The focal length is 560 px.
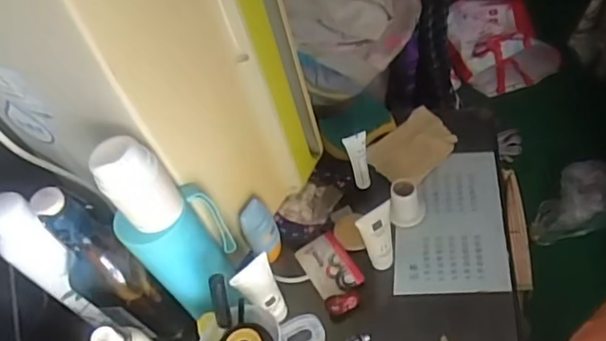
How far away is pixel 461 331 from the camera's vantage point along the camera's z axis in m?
0.63

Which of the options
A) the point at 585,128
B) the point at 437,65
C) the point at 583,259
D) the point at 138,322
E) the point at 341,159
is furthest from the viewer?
the point at 585,128

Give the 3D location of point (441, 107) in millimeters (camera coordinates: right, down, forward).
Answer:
(266, -122, 1040)

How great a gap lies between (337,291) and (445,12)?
1.586 ft

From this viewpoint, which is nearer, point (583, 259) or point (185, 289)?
point (185, 289)

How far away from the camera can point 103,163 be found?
0.47 meters

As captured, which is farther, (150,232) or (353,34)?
(353,34)

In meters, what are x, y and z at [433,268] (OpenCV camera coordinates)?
(0.164, 0.123, 0.690)

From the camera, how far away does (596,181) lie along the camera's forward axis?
155.5 centimetres

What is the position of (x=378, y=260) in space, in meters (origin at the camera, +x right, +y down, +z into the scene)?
(0.093, 0.108, 0.675)

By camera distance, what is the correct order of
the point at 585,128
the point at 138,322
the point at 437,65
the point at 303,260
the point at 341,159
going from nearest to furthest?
the point at 138,322, the point at 303,260, the point at 341,159, the point at 437,65, the point at 585,128

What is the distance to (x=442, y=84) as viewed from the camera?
1.00m

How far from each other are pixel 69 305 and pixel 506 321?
48.1cm

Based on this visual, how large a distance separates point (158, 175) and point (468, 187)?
1.367ft

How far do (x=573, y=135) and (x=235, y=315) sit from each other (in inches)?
59.34

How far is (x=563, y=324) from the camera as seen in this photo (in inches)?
54.96

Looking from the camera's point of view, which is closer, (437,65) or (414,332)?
(414,332)

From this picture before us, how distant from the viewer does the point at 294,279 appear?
28.39 inches

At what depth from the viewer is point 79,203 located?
1.839ft

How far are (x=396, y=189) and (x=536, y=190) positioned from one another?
118.0 centimetres

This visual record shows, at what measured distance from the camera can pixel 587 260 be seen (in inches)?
57.30

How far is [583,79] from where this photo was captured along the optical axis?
1729 mm
